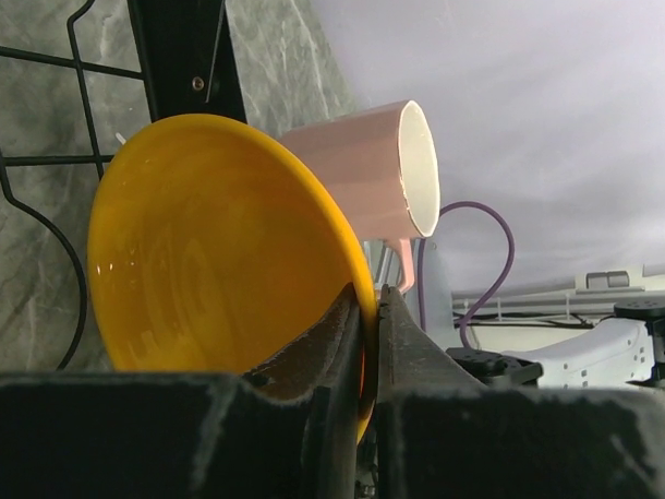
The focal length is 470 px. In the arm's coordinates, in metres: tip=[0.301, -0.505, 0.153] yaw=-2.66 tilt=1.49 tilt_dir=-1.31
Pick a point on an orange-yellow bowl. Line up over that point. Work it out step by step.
Orange-yellow bowl: at (226, 258)
Spot straight below the gripper: (184, 317)
Offset right in the image: about -0.007 m (as if seen from straight overhead; perspective puts the point's pixel right of the landing spot)
Offset up in the image: about 0.018 m
Image right, in the arm's axes = (cos(yaw), sin(yaw)) = (cos(-2.66), sin(-2.66)) = (-0.886, -0.463)
Image up, in the arm's axes = (-sin(yaw), cos(yaw)) = (0.463, -0.886)
Move = offset right * image right + offset up * image up = -0.007 * (-0.886, -0.463) + 0.018 * (0.463, -0.886) = (0.015, -0.013) m
Target = tip + move = (0.301, -0.505) + (0.015, -0.013) = (0.316, -0.518) m
Distance to move = sqrt(0.015^2 + (-0.013)^2) = 0.01985 m
Lined up to begin with (within 0.02 m)? 0.01985 < 0.02, so yes
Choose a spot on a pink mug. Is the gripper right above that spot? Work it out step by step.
Pink mug: at (366, 152)
Spot straight below the gripper: (184, 317)
Offset right in the image: about 0.063 m
Offset up in the image: about 0.107 m
Image right, in the arm's axes = (cos(yaw), sin(yaw)) = (cos(-2.66), sin(-2.66)) = (-0.886, -0.463)
Image up, in the arm's axes = (-sin(yaw), cos(yaw)) = (0.463, -0.886)
Move = offset right * image right + offset up * image up = 0.063 * (-0.886, -0.463) + 0.107 * (0.463, -0.886) = (-0.006, -0.124) m
Target = tip + move = (0.301, -0.505) + (-0.006, -0.124) = (0.295, -0.629) m
Distance to move = sqrt((-0.006)^2 + (-0.124)^2) = 0.124 m
Lined up (within 0.02 m)? 0.124 >= 0.02, so no
